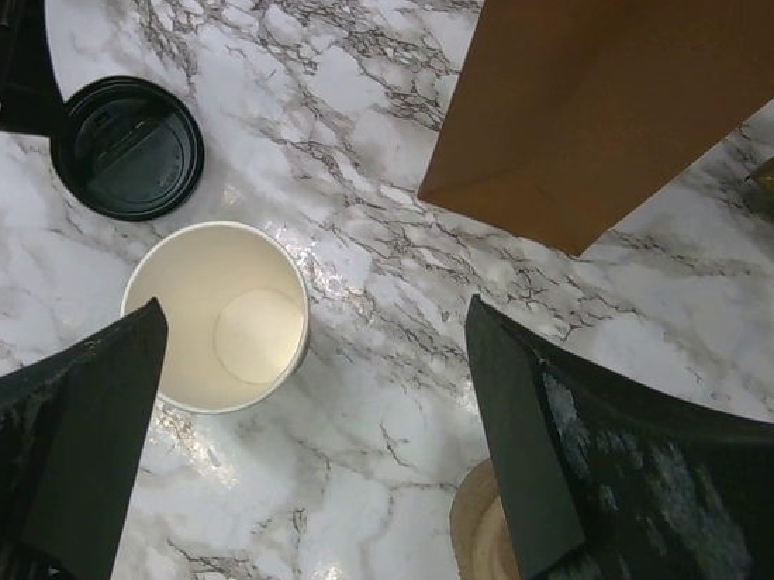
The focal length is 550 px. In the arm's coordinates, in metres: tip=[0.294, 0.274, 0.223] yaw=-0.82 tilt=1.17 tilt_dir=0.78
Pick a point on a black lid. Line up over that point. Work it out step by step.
Black lid: pixel (127, 156)
Going straight down, the gripper lands at: (350, 372)
Gap right in the image ~ -0.146 m
Gap up in the image ~ 0.141 m
Image right, in the arm's axes = (cos(yaw), sin(yaw)) = (cos(-0.82), sin(-0.82)) = (0.682, -0.731)
Image up, in the arm's axes = (-sin(yaw), cos(yaw)) = (0.731, 0.682)
Move = gap right * image right + gap up * image up = -0.146 * (0.682, -0.731) + 0.141 * (0.731, 0.682) = (0.003, 0.203) m
Target = tip + move = (0.294, 0.274) + (0.003, 0.203) = (0.297, 0.477) m
Length of the move = sqrt(0.003**2 + 0.203**2) = 0.203 m
Lined up already (within 0.02 m)? 0.203 >= 0.02, so no
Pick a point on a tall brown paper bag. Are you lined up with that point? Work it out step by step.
Tall brown paper bag: pixel (628, 44)
Going straight down, the gripper lands at: (350, 372)
Gap right in the image ~ 0.110 m
Gap up in the image ~ 0.101 m
Image right, in the arm's axes = (cos(yaw), sin(yaw)) = (cos(-0.82), sin(-0.82)) = (0.682, -0.731)
Image up, in the arm's axes = (-sin(yaw), cos(yaw)) = (0.731, 0.682)
Move = gap right * image right + gap up * image up = 0.110 * (0.682, -0.731) + 0.101 * (0.731, 0.682) = (0.149, -0.012) m
Target = tip + move = (0.294, 0.274) + (0.149, -0.012) = (0.443, 0.262) m
Length of the move = sqrt(0.149**2 + (-0.012)**2) = 0.149 m
Lined up (within 0.02 m)? 0.149 >= 0.02, so no
